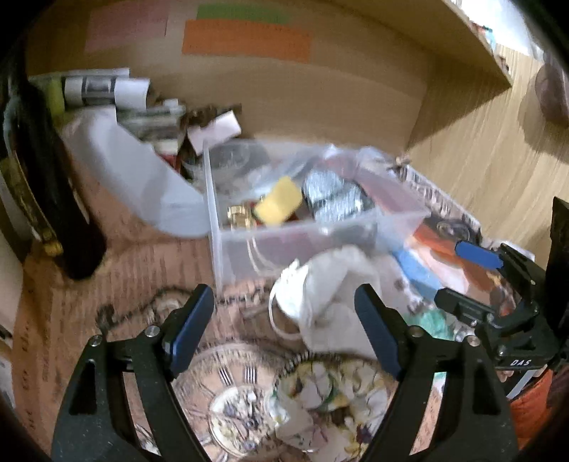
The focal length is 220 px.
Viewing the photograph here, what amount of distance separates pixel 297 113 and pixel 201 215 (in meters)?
0.26

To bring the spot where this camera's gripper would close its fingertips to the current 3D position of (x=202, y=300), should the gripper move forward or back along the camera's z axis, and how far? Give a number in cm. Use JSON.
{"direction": "back", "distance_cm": 3.5}

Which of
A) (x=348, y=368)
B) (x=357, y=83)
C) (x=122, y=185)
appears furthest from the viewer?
(x=357, y=83)

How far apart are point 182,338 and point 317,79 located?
0.41 meters

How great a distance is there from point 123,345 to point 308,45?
0.42 meters

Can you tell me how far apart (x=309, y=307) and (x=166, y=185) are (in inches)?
8.62

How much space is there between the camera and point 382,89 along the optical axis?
0.36 m

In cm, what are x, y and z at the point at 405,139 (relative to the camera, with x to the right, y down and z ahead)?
(31.0, -23.1, 46.1)

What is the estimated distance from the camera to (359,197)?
9.62 inches

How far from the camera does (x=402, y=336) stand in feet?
0.22

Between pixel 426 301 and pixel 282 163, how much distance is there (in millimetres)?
274

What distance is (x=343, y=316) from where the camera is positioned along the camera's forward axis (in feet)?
0.53

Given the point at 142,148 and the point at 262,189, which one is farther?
the point at 262,189

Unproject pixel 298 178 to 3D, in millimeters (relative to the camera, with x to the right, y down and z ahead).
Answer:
(23, -85, 357)

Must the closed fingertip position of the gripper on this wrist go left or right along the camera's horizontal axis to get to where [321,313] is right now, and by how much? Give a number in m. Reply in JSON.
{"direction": "right", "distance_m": 0.028}

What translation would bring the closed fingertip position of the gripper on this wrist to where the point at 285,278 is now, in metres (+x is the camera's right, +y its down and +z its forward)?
(0.001, 0.003, 0.035)

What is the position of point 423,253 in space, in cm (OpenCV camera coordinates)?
(20.7, 3.6, 27.8)

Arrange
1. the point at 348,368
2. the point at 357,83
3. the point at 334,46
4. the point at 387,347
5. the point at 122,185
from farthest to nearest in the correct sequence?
the point at 357,83 > the point at 334,46 > the point at 122,185 > the point at 348,368 > the point at 387,347

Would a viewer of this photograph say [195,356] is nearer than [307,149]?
Yes

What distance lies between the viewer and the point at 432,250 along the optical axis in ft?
0.94

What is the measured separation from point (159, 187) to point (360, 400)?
293mm

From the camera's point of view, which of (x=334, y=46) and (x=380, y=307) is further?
(x=334, y=46)

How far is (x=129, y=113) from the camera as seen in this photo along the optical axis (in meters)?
0.17

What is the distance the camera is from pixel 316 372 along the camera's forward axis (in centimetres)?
12.3

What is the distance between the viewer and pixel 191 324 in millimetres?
79

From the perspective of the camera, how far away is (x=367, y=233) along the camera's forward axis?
0.675 feet

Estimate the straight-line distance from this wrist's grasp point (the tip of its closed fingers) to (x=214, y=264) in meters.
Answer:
0.06
